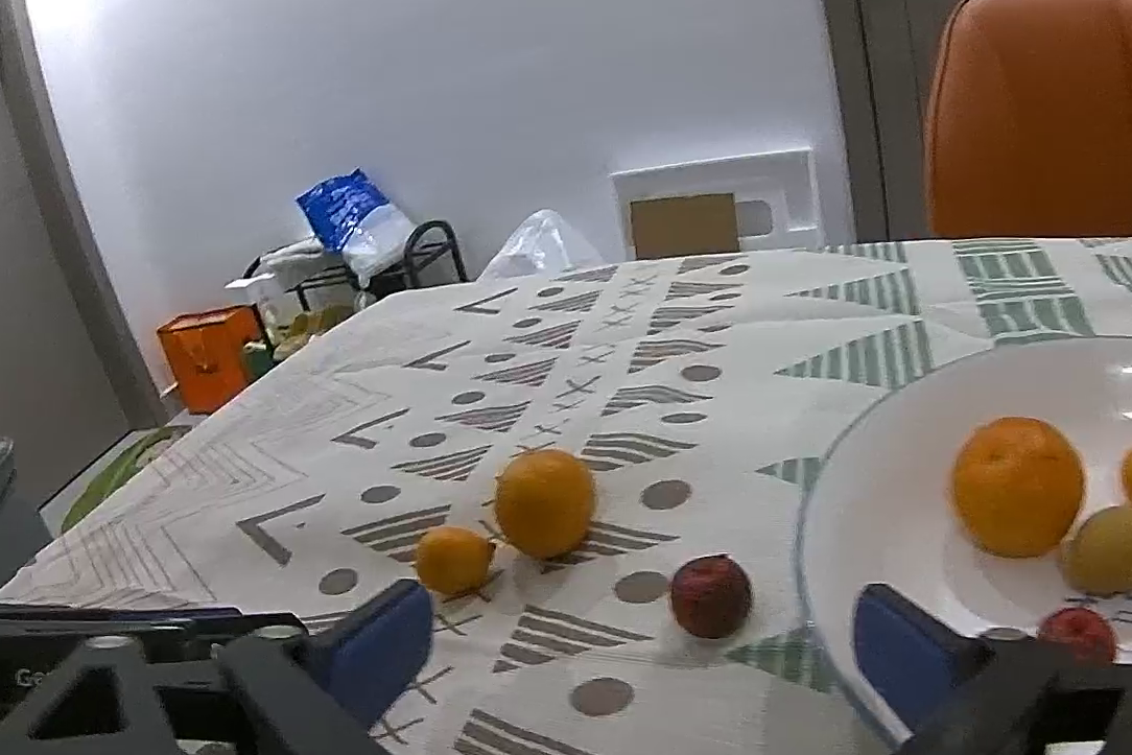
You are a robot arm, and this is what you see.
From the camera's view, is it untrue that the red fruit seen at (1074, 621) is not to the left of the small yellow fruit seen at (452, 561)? no
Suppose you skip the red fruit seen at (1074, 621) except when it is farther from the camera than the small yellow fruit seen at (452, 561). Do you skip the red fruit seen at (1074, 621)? yes
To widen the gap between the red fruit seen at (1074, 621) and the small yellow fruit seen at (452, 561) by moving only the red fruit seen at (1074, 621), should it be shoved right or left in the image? right
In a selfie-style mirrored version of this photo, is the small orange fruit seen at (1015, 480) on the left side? yes
